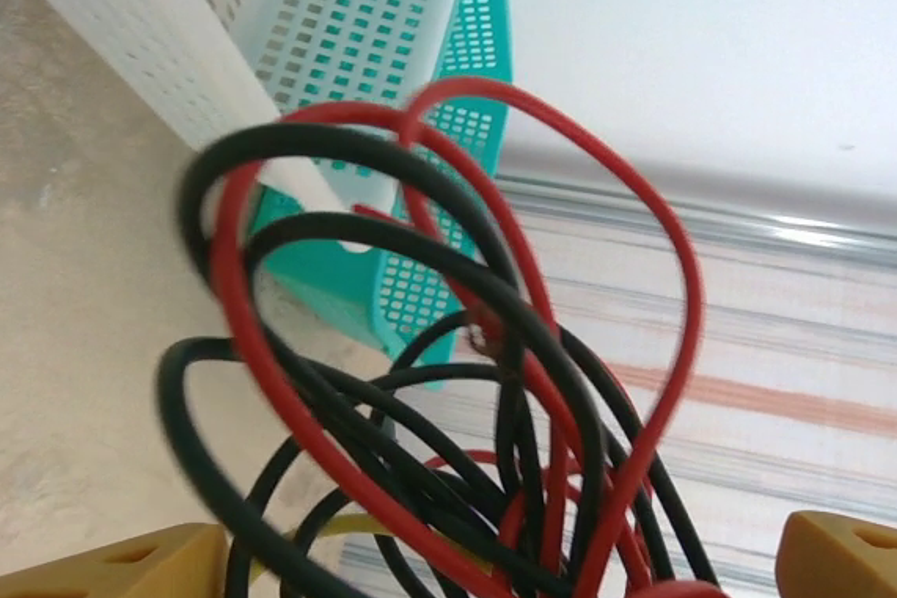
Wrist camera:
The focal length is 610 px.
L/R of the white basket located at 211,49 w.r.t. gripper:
Left
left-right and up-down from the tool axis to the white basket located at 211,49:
82 mm left, then 65 mm up
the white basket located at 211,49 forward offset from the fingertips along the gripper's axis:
118 mm
